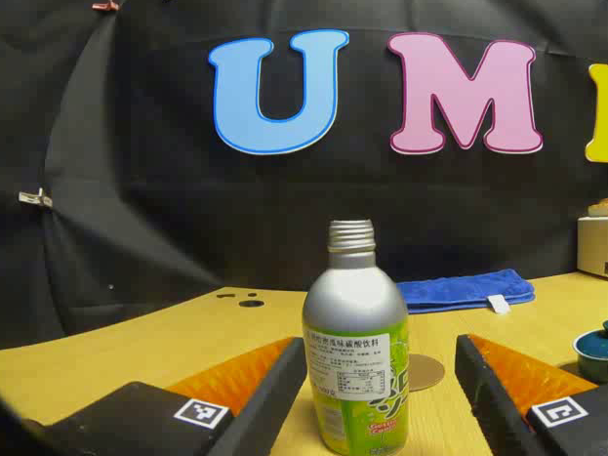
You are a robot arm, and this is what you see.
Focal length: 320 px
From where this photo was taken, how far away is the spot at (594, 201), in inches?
19.1 in from the camera.
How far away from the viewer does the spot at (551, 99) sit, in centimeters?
Depth: 45.1 cm.
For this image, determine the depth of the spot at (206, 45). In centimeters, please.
Depth: 57.7 cm.
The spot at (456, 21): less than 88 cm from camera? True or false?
true
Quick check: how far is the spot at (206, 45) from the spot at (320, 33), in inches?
10.6 in or so.
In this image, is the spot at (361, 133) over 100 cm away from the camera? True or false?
false
